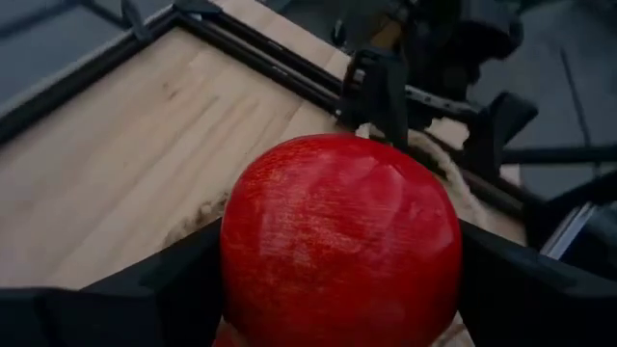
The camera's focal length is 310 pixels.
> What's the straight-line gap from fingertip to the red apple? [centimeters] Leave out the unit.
3.5
